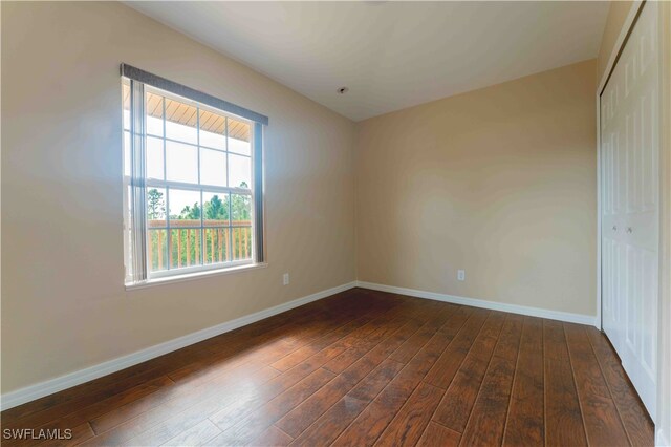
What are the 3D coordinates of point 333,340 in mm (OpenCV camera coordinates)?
(-14, 1020, 2342)

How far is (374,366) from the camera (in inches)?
75.4

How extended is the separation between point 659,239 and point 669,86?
662mm

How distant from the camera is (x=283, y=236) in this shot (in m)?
3.08

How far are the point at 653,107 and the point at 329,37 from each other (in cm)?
211

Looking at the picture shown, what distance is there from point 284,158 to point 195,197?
1.08 m

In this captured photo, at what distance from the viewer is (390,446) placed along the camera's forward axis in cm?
122

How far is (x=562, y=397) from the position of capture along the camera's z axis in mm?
1558

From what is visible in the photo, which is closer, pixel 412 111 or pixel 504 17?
pixel 504 17

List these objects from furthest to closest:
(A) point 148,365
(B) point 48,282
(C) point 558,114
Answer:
(C) point 558,114 → (A) point 148,365 → (B) point 48,282

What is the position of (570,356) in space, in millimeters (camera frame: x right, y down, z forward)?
(1760, 992, 2006)

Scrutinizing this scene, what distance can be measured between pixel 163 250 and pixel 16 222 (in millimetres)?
816

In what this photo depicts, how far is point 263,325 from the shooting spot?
8.72ft

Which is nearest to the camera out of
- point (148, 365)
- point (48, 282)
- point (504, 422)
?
point (504, 422)

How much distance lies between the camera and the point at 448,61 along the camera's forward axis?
8.48 ft

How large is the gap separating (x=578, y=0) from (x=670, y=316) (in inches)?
83.1

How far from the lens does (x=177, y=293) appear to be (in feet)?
7.20

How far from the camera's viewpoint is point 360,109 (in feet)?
12.3

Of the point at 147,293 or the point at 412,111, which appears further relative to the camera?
the point at 412,111

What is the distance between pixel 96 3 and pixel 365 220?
134 inches

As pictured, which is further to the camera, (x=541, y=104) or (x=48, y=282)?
(x=541, y=104)

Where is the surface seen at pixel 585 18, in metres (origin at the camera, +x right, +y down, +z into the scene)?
(1.89, -1.55, 2.03)

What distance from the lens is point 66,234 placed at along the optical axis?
1.68 m
